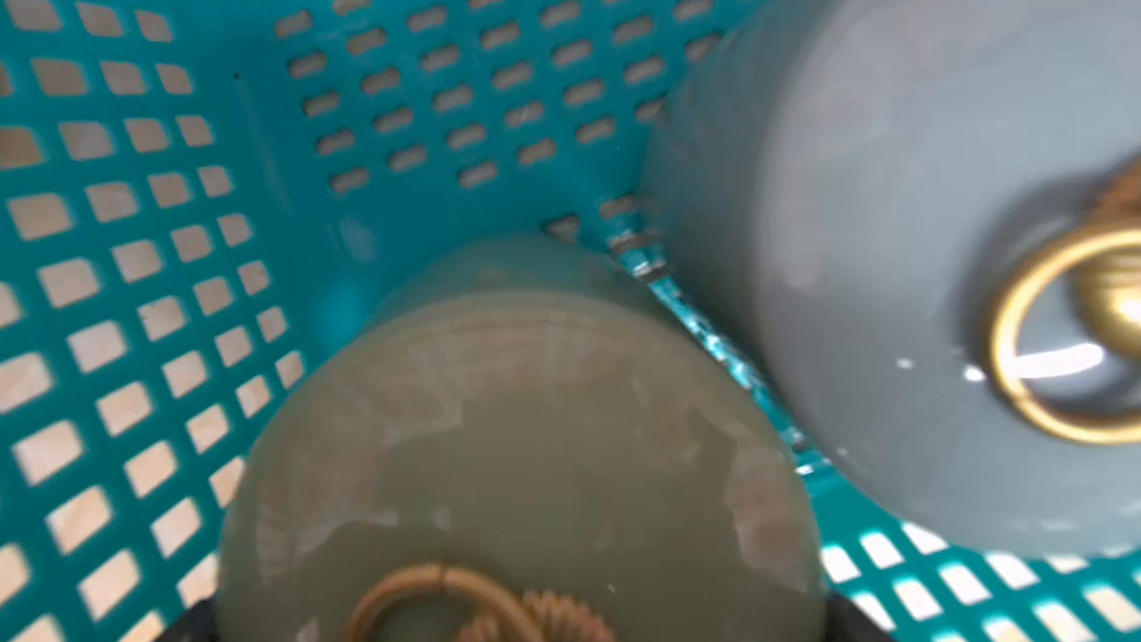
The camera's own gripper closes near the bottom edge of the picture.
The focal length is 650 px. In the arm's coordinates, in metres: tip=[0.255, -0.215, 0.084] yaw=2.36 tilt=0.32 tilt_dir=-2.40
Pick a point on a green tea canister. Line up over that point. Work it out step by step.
Green tea canister: at (514, 495)
Going straight down, the gripper lands at: (517, 632)
Error right in the image ≈ 0.000 m
Error up in the image ≈ 0.028 m
Image right, in the arm's axes = (cos(yaw), sin(yaw)) = (cos(2.36), sin(2.36)) = (-0.710, 0.704)
Image up, in the arm's axes = (-sin(yaw), cos(yaw)) = (-0.704, -0.710)
Move = error right * image right + error up * image up = 0.000 * (-0.710, 0.704) + 0.028 * (-0.704, -0.710) = (-0.020, -0.020) m
New position = tip + move = (0.255, -0.215) + (-0.020, -0.020) = (0.235, -0.235) m
Length of the move = sqrt((-0.020)^2 + (-0.020)^2) = 0.028 m
Lined up before moving (within 0.02 m)? 0.028 >= 0.02, so no
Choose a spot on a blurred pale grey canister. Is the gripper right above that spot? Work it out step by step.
Blurred pale grey canister: at (1029, 98)
Going straight down, the gripper lands at: (517, 632)
Error right in the image ≈ 0.055 m
Error up in the image ≈ 0.070 m
Image right, in the arm's axes = (cos(yaw), sin(yaw)) = (cos(2.36), sin(2.36)) = (-0.710, 0.704)
Image up, in the arm's axes = (-sin(yaw), cos(yaw)) = (-0.704, -0.710)
Move = error right * image right + error up * image up = 0.055 * (-0.710, 0.704) + 0.070 * (-0.704, -0.710) = (-0.088, -0.011) m
New position = tip + move = (0.255, -0.215) + (-0.088, -0.011) = (0.167, -0.226) m
Length of the move = sqrt((-0.088)^2 + (-0.011)^2) = 0.089 m
Lined up (within 0.02 m)? 0.089 >= 0.02, so no
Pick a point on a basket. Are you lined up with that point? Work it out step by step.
Basket: at (9, 29)
Going straight down, the gripper lands at: (517, 632)
Error right in the image ≈ -0.082 m
Error up in the image ≈ 0.085 m
Image right, in the arm's axes = (cos(yaw), sin(yaw)) = (cos(2.36), sin(2.36)) = (-0.710, 0.704)
Image up, in the arm's axes = (-sin(yaw), cos(yaw)) = (-0.704, -0.710)
Move = error right * image right + error up * image up = -0.082 * (-0.710, 0.704) + 0.085 * (-0.704, -0.710) = (-0.002, -0.118) m
New position = tip + move = (0.255, -0.215) + (-0.002, -0.118) = (0.253, -0.333) m
Length of the move = sqrt((-0.002)^2 + (-0.118)^2) = 0.118 m
Lined up (within 0.02 m)? 0.118 >= 0.02, so no
